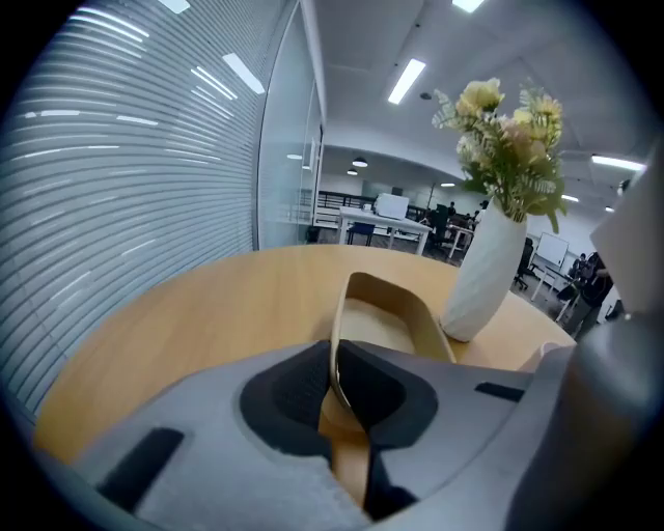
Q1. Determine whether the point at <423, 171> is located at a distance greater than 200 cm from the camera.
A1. yes

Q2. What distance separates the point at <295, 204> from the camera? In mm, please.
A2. 1751 mm

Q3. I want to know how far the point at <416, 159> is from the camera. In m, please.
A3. 3.321 m

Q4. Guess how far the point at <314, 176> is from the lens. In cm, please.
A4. 305.5 cm

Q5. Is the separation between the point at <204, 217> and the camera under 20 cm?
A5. no

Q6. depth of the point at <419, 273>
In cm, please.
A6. 45.1 cm

